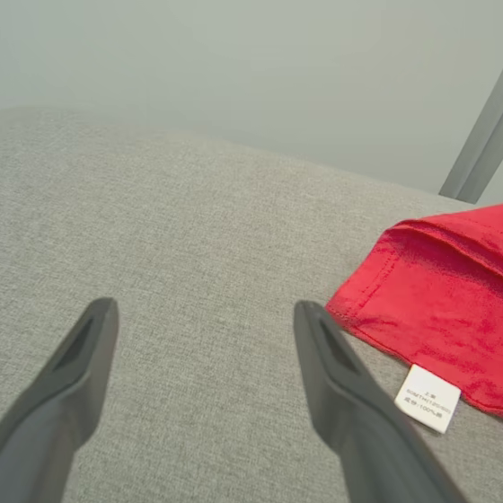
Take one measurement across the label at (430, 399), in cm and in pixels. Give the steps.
Actual size ≈ 2.8 cm
Opposite edges: (402, 385), (454, 412)
Size in pixels = √((454 - 402)² + (412 - 385)²) = 59 px
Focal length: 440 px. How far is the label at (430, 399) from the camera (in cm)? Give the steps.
Depth = focal length · actual size / size in pixels = 440 · 2.8 / 59 = 20.9 cm
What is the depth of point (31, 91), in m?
0.830
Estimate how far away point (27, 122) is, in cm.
44.8
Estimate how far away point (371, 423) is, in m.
0.072
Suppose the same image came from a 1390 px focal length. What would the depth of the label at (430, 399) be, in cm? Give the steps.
Depth = focal length · actual size / size in pixels = 1390 · 2.8 / 59 = 66.0 cm
